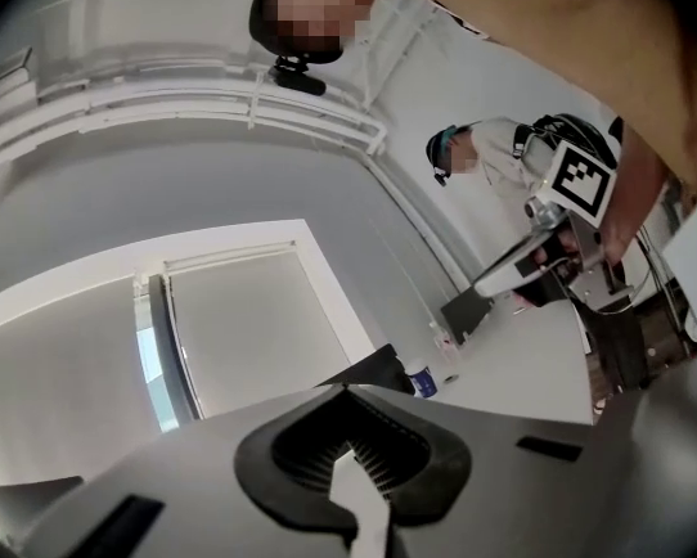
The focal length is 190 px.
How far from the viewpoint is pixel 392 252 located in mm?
1310

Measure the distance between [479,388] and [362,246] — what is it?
0.937 meters

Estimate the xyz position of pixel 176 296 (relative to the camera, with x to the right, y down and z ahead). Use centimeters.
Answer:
(-77.2, 6.4, 70.0)

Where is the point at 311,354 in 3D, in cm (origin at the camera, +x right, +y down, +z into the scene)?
(-17.5, 35.8, 87.0)

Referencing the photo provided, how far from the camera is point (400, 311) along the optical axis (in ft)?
3.367

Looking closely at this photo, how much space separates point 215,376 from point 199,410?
15.2 cm

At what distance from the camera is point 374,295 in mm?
1000

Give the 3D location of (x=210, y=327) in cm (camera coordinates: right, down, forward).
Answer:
(-59.8, 20.0, 71.4)

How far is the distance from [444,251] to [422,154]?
4.027 feet

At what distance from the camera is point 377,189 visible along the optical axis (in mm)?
1817

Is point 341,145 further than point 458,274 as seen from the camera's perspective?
Yes

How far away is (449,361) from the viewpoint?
2.564 feet

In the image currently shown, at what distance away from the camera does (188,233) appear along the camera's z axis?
0.689 meters

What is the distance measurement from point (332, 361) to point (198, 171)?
1.339m

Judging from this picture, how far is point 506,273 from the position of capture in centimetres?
18.5

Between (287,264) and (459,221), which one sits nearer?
(287,264)

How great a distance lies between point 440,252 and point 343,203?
0.912 metres

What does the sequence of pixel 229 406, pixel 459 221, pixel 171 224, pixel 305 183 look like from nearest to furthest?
pixel 229 406
pixel 171 224
pixel 305 183
pixel 459 221

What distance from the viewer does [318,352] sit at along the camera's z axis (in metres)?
0.889

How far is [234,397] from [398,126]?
2999 mm

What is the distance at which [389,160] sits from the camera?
226.5 centimetres

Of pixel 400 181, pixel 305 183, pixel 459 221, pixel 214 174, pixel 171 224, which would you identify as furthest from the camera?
pixel 400 181

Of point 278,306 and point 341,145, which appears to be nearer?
point 278,306
